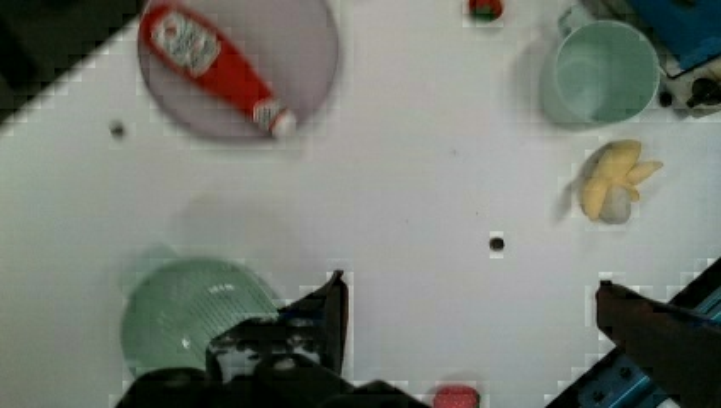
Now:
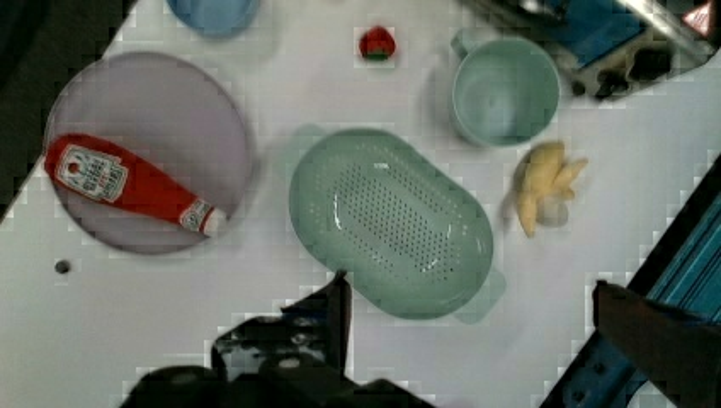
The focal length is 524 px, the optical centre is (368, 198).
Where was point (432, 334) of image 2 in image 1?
hidden
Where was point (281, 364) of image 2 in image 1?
on the gripper
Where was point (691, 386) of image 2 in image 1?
on the gripper
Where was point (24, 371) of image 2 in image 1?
out of view
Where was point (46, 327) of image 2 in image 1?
out of view
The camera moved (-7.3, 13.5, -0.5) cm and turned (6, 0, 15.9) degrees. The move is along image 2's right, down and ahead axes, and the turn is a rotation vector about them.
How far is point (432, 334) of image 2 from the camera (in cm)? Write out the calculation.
Same point in image 1: hidden, so can't triangulate
Depth ≈ 65.7 cm
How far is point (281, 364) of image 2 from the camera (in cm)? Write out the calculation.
Same point in image 1: it moves with the camera, so can't triangulate
Depth ≈ 10.0 cm
